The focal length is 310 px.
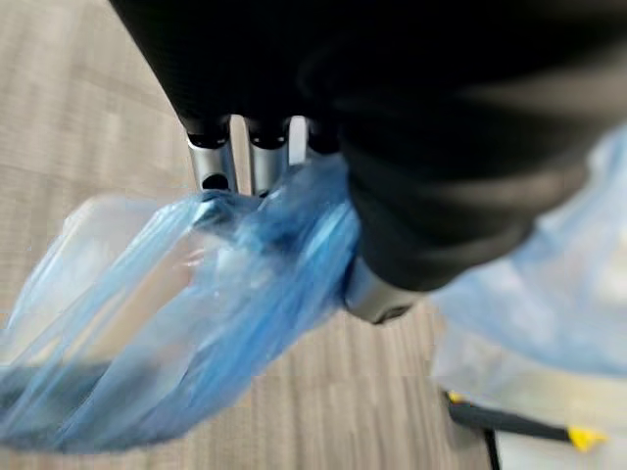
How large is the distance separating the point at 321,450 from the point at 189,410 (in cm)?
71.1

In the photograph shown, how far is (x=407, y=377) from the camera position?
916 mm

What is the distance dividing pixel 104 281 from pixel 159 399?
4.0 cm

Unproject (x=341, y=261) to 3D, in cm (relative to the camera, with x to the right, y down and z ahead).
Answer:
(0.6, 0.3, 8.9)

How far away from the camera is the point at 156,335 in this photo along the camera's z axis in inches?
3.65

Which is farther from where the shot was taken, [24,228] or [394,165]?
[24,228]

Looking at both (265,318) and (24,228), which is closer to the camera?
(265,318)

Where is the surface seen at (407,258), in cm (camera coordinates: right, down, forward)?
(1.8, 0.1, 6.4)

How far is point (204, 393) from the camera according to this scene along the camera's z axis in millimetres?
95

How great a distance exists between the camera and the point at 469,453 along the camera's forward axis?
1.031 meters

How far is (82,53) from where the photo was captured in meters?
0.549

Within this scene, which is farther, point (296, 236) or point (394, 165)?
point (296, 236)

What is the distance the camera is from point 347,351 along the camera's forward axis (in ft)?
2.601

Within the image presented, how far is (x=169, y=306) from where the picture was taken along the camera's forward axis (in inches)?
3.86

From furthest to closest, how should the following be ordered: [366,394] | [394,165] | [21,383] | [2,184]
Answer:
[366,394]
[2,184]
[21,383]
[394,165]

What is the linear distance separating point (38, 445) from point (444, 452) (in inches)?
44.67

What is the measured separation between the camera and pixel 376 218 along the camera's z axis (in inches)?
2.46

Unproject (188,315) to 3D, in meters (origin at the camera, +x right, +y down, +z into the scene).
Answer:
(-0.042, 0.020, 0.098)

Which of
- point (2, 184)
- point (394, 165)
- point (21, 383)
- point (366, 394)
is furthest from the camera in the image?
point (366, 394)

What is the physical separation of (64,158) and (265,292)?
0.595 metres

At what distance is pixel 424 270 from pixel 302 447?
28.48 inches

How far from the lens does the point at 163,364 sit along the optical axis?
9.1 centimetres

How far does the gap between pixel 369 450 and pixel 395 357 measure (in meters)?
0.247
